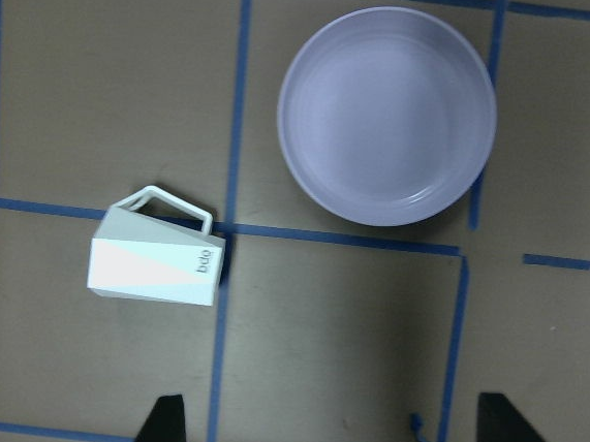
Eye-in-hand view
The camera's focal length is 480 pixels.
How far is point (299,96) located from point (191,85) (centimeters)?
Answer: 10.6 centimeters
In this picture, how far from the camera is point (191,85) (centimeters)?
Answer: 46.6 centimeters
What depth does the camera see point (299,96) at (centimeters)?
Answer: 45.3 centimeters
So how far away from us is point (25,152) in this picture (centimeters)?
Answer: 47.5 centimeters
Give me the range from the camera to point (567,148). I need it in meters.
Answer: 0.467 meters
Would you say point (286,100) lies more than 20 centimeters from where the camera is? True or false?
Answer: True
